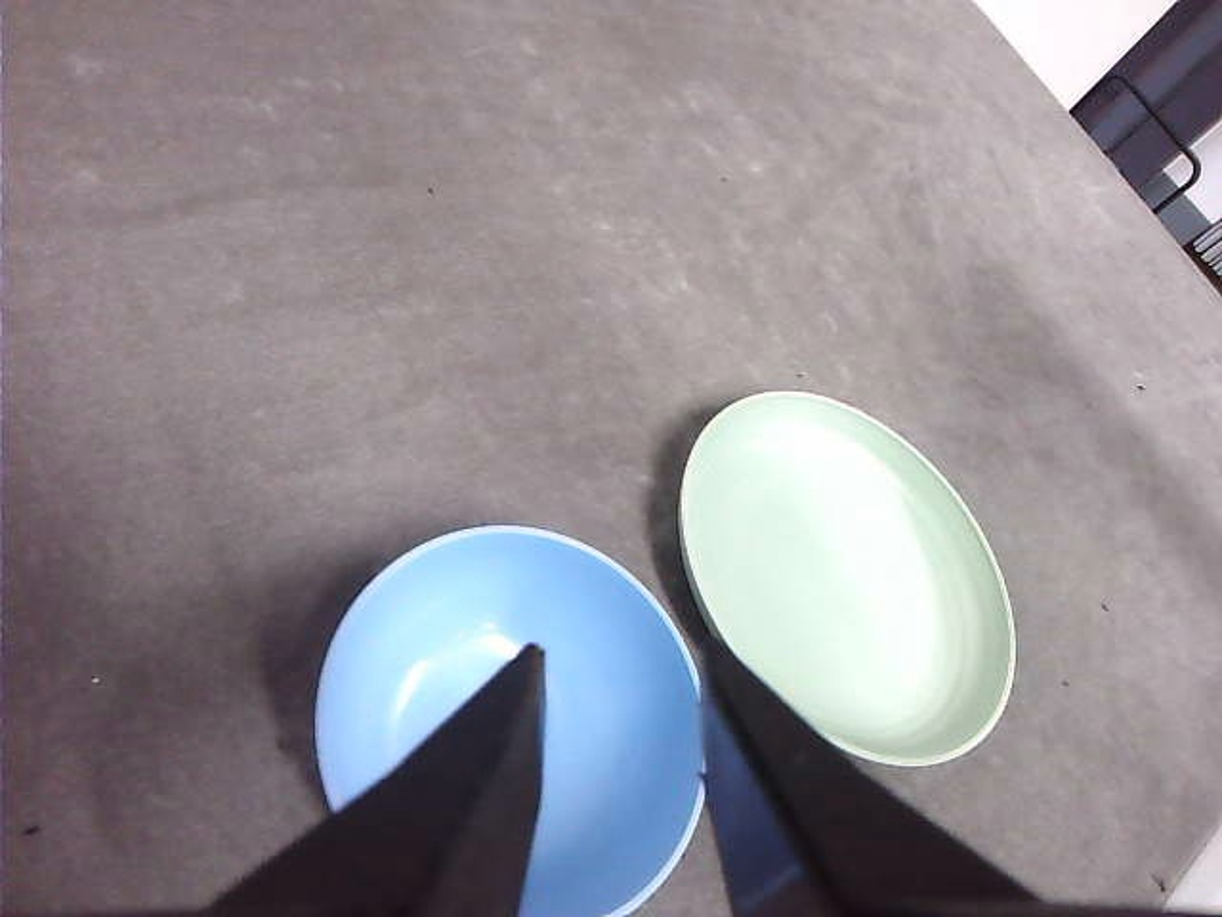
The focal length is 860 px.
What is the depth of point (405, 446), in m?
0.38
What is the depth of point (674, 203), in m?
0.56
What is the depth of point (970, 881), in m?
0.07
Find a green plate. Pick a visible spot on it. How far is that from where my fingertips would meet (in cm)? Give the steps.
Where the fingertips would meet: at (632, 667), depth ≈ 12.3 cm
Green plate: at (842, 568), depth ≈ 45.2 cm
Forward = object depth − fingertip depth = 45.2 − 12.3 = 32.9 cm
Right of the fingertips ≈ 11.2 cm
Down from the fingertips ≈ 2.7 cm
Distance = √(forward² + right² + down²) = √(32.9² + 11.2² + 2.7²) = 34.9 cm
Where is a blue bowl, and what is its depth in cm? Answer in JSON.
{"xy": [451, 610], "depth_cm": 33.0}
